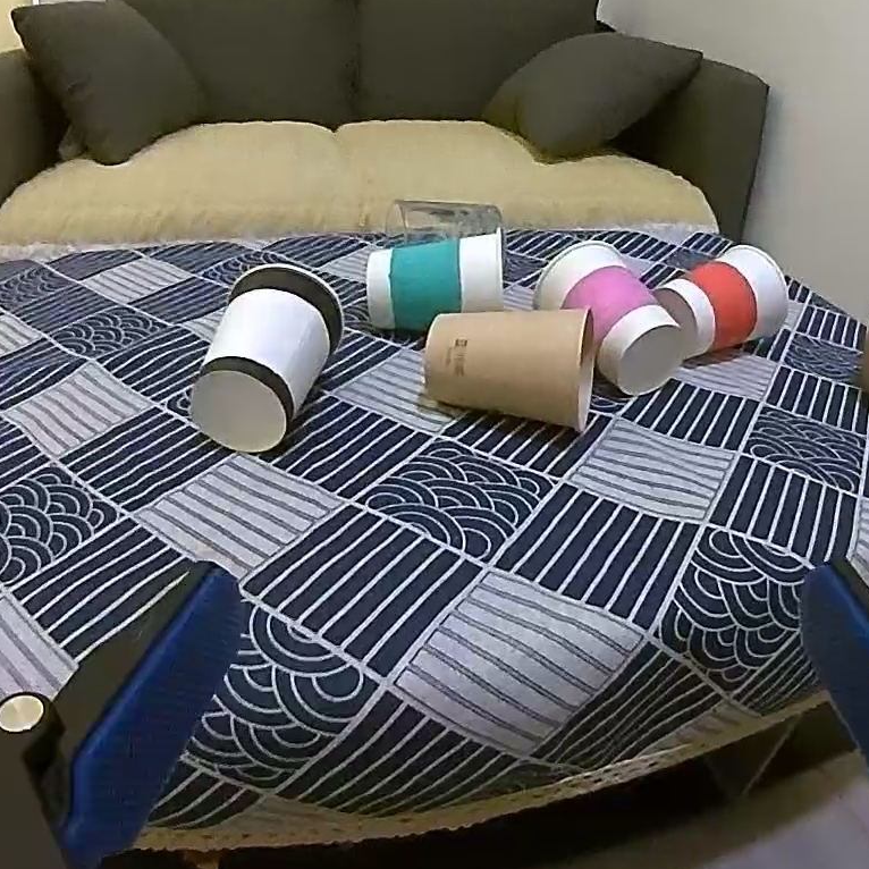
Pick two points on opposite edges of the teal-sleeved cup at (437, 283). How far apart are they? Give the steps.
Physical size ≈ 9.2 cm
Opposite edges: (367, 297), (503, 272)
Size in the image = √((503 - 367)² + (297 - 272)²) = 138 px
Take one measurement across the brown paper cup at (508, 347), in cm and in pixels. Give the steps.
Physical size ≈ 5.8 cm
Opposite edges: (508, 310), (508, 416)
Size in the image = 416 - 310 = 106 px
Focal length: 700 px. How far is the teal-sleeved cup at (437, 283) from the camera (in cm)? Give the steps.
Distance from the camera = focal length · physical size / size in the image = 700 · 9.2 / 138 = 46.7 cm
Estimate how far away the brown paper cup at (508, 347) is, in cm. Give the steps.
Distance from the camera = focal length · physical size / size in the image = 700 · 5.8 / 106 = 38.3 cm
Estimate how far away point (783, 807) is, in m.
0.561
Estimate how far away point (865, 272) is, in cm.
94.8
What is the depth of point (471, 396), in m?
0.384
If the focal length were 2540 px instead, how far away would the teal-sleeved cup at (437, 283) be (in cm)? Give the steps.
Distance from the camera = focal length · physical size / size in the image = 2540 · 9.2 / 138 = 169.3 cm
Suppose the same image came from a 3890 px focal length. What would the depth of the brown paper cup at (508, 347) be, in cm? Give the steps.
Distance from the camera = focal length · physical size / size in the image = 3890 · 5.8 / 106 = 212.8 cm
